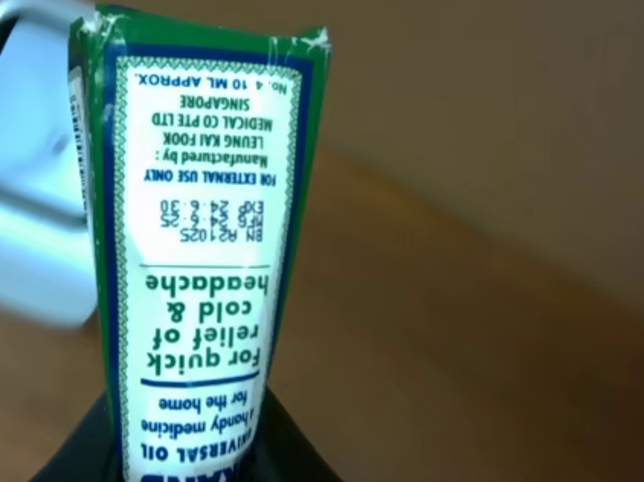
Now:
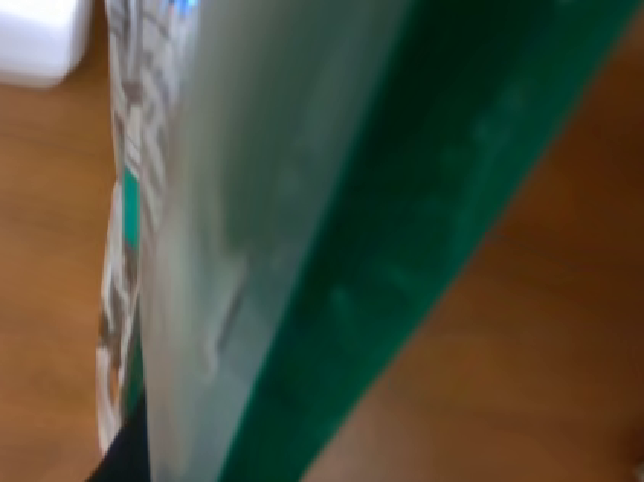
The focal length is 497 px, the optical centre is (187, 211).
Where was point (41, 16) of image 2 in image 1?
[68, 260]
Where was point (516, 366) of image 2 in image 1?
out of view
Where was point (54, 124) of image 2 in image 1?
[56, 372]
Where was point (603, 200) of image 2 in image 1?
out of view
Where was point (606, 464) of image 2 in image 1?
out of view
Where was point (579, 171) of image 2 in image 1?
out of view
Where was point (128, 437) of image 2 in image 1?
on the gripper
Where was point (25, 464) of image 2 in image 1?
out of view
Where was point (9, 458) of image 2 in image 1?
out of view
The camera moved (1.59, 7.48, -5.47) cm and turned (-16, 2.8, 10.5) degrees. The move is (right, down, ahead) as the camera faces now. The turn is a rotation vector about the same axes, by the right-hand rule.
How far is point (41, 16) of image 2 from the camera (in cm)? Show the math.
In image 1: (68, 260)
Lens distortion: small
Without the rotation = (68, 260) rotated by (16, -2.8, -10.5) degrees = (40, 144)
Disparity in y = 144 - 16 = 128 px
Pixels from centre = 144 - 211 = -67 px
Depth = (focal length * move down - pixels from centre * move ahead) / disparity = (497 * 7.48 - (-67) * (-5.47)) / 128 = (3717.56 - 366.49) / 128 = 3351.07 / 128 = 26.2 cm
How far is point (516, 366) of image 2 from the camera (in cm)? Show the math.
In image 1: out of view, so can't triangulate
Depth by eye: about 36.2 cm
